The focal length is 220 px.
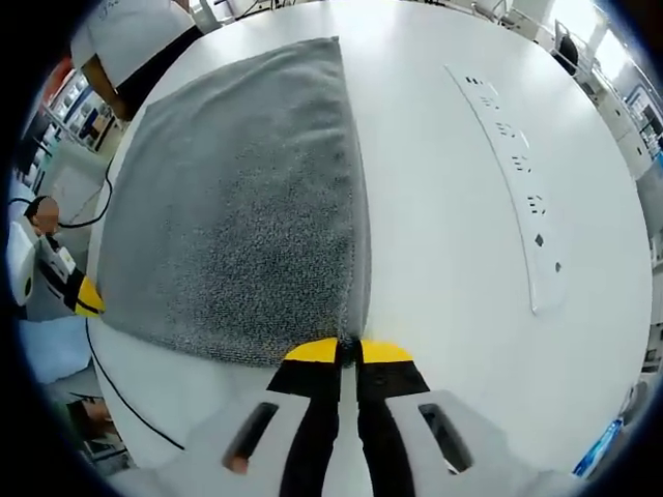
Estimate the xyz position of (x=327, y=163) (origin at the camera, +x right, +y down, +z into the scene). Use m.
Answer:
(-0.008, -0.054, 0.143)

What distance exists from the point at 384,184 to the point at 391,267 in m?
0.058

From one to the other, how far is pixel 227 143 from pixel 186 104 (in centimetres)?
15.0

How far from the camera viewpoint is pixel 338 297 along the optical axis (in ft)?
0.399

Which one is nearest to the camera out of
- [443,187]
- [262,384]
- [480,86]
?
[262,384]

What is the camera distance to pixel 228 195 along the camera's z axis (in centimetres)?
14.6

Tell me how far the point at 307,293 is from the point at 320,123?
0.414ft

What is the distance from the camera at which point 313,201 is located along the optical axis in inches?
5.38

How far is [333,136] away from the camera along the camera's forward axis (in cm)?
14.9

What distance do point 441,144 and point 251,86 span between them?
0.667 ft

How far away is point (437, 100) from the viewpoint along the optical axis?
167mm

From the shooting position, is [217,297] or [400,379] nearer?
[400,379]

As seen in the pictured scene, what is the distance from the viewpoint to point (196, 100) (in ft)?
0.628

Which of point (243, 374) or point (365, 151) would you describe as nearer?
point (243, 374)

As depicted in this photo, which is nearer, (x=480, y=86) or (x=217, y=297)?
(x=217, y=297)

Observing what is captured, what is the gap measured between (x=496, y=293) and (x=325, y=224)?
128mm

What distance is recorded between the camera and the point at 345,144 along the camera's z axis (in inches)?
5.76

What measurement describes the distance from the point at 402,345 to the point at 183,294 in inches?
6.25

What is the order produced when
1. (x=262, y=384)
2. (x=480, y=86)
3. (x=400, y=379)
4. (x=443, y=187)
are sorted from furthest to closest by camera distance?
1. (x=480, y=86)
2. (x=443, y=187)
3. (x=262, y=384)
4. (x=400, y=379)

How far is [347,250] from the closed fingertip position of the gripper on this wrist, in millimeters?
51

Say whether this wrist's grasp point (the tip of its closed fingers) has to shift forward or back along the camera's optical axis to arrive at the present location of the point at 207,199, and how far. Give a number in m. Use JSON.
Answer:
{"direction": "forward", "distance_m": 0.020}

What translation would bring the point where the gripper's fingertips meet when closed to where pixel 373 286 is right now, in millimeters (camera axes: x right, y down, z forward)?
(9, -28, 3)

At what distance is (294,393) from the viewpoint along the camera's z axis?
63 mm

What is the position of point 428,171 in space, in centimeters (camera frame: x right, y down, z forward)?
(6.6, -5.3, 14.8)

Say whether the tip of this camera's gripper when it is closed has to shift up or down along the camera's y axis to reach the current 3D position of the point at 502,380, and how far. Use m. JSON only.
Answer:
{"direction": "down", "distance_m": 0.049}

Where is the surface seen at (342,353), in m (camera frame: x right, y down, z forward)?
(0.001, 0.064, 0.114)

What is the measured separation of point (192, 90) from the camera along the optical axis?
0.208 meters
